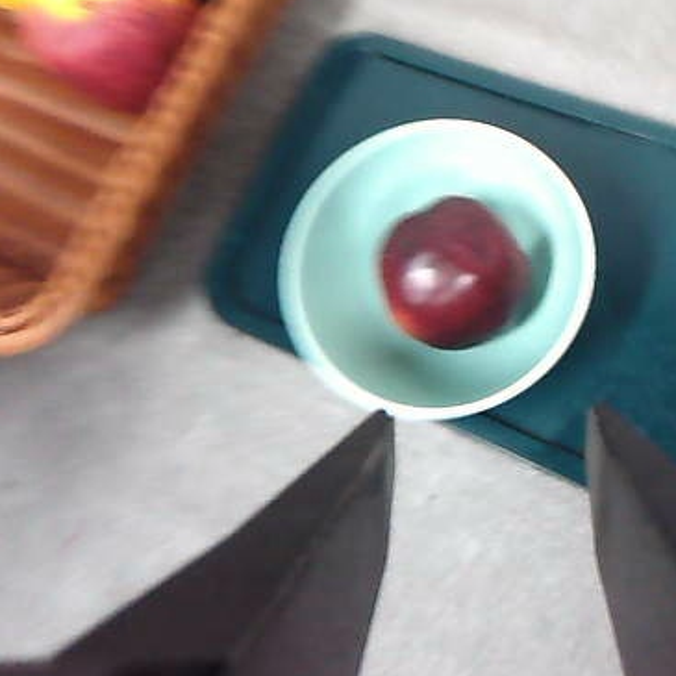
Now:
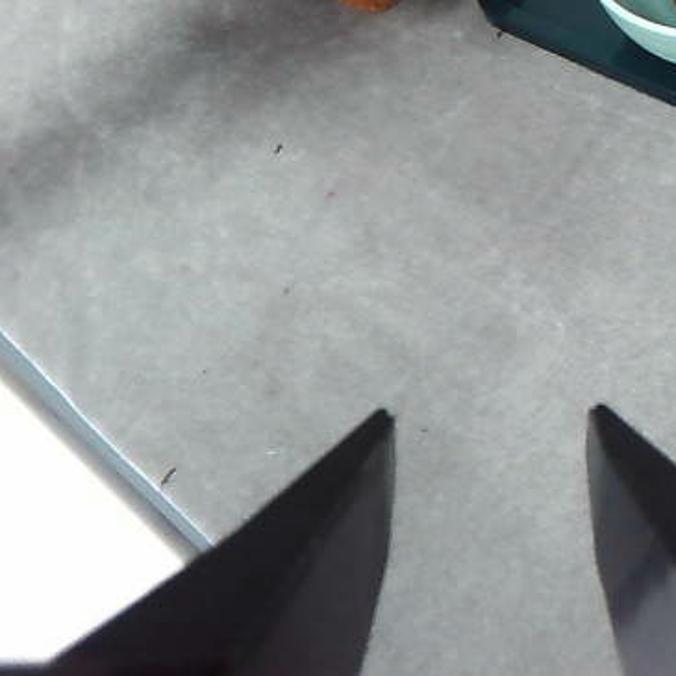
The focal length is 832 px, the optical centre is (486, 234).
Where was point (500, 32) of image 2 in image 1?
[237, 332]
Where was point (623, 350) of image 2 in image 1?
out of view
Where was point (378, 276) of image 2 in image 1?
hidden
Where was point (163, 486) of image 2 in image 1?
out of view
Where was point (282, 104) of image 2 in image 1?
[4, 430]
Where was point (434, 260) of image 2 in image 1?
hidden
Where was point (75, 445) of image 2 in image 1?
out of view
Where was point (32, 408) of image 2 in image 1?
out of view
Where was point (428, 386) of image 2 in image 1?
out of view
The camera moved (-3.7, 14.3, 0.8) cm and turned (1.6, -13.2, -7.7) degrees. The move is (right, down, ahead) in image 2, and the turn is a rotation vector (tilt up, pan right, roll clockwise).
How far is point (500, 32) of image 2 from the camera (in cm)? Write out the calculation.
Match in image 1: (237, 332)
Lens distortion: small
Corrected for the turn = (237, 332) rotated by (-1.6, 13.2, 7.7) degrees = (423, 331)
Shift in y = 331 - 32 = 299 px
Pixels from centre = 331 - 234 = 97 px
Depth = (focal length * move down - pixels from centre * move ahead) / shift = (832 * 14.3 - 97 * 0.8) / 299 = (11897.6 - 77.6) / 299 = 11820 / 299 = 39.5 cm
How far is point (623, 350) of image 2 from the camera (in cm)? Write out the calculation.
Match in image 1: out of view, so can't triangulate
Depth ~ 31.5 cm
